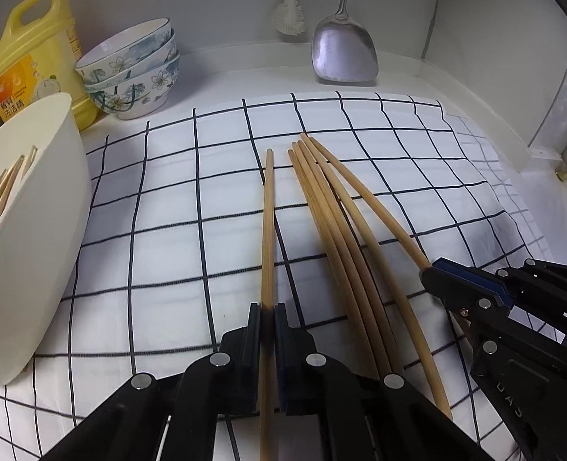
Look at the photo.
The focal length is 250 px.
<question>Am I right that the spot at column 255, row 163 is closer to the camera than the spot at column 367, row 228, or not? Reply YES or NO.</question>
<answer>NO</answer>
<question>From the camera, how far is the spot at column 76, row 211? Give it in centimetres. Tell me briefly.</question>
<answer>Depth: 12.4 cm.</answer>
<question>I'd like the distance from the camera to the spot at column 345, row 391. Give it in centimetres. Tell me briefly.</question>
<answer>Approximately 5.9 cm.</answer>
<question>Where along the depth axis is the spot at column 291, row 408, counting from the camera? Give it in centimetres. Answer in a sentence.</question>
<answer>It's 6.3 cm away.</answer>
<question>Next, the distance between the spot at column 148, row 157 and the spot at column 341, row 353. Give it in centimetres. Tell me briefly.</question>
<answer>Estimated: 20.7 cm.</answer>
<question>I'd like to know which is nearer the camera: the spot at column 341, row 353 or the spot at column 148, row 157. Answer in a sentence.</question>
<answer>The spot at column 341, row 353 is closer to the camera.</answer>
<question>Give the 3D distance separating the spot at column 255, row 163 and the spot at column 76, row 211. Give it in centimetres. Tell me briefly.</question>
<answer>roughly 13.5 cm</answer>
